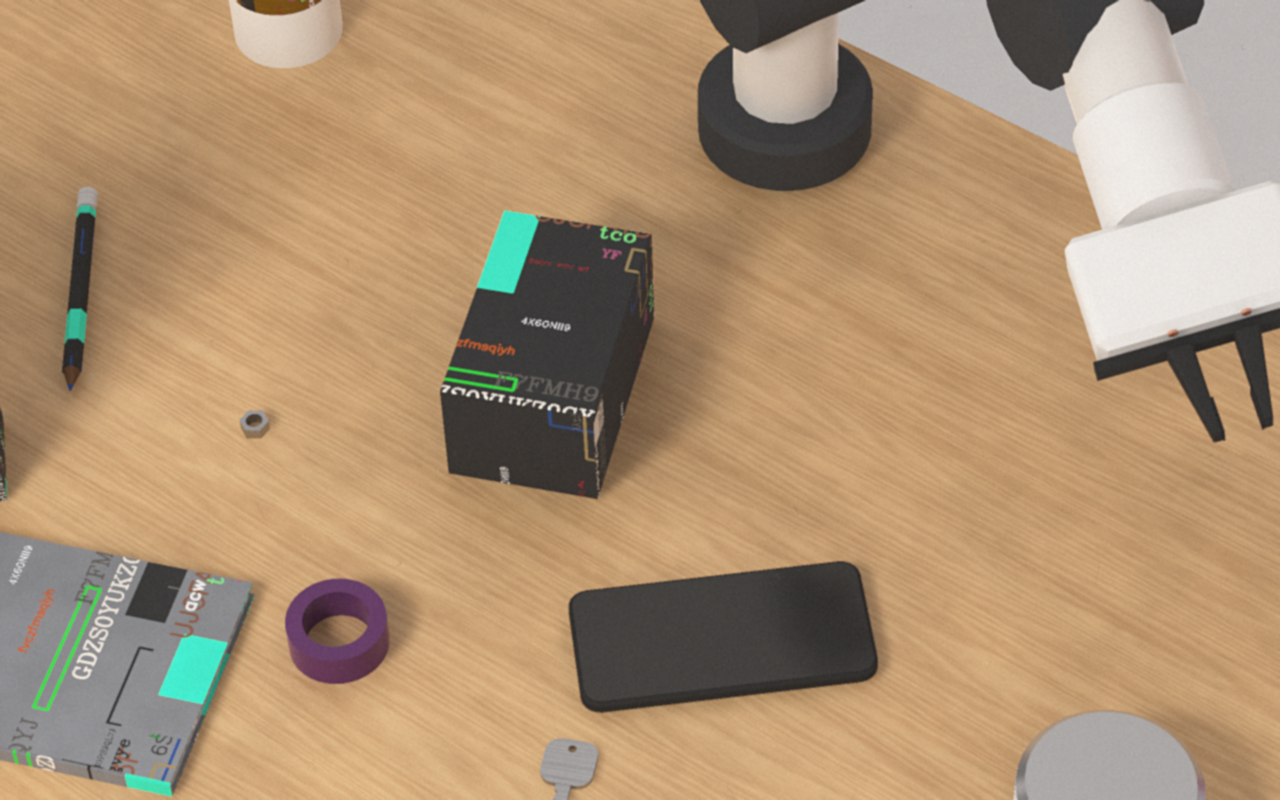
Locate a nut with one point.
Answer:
(254, 418)

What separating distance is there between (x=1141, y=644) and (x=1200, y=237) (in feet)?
0.674

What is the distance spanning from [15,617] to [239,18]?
15.63 inches

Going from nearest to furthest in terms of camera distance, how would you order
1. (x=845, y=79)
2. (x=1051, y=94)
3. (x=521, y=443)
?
(x=521, y=443) < (x=845, y=79) < (x=1051, y=94)

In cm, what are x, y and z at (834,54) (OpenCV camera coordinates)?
(10.1, -18.0, 182.0)

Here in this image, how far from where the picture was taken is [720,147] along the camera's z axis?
1.843m

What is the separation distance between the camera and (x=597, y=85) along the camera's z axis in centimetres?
190.5

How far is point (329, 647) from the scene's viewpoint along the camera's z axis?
1646 mm

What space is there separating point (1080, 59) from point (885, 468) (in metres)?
0.235

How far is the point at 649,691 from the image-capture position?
5.375 ft

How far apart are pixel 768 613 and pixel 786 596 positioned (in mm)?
13

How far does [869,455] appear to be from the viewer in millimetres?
1736

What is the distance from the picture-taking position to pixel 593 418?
167.3cm

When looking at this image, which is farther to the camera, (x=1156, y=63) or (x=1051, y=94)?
(x=1051, y=94)

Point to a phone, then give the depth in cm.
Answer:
(721, 636), 165.7 cm

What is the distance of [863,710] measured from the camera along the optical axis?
1638 mm

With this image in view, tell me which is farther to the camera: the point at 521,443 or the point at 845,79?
the point at 845,79

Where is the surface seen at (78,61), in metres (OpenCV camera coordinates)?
(-0.309, -0.186, 1.926)

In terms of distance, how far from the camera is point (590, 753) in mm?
1623
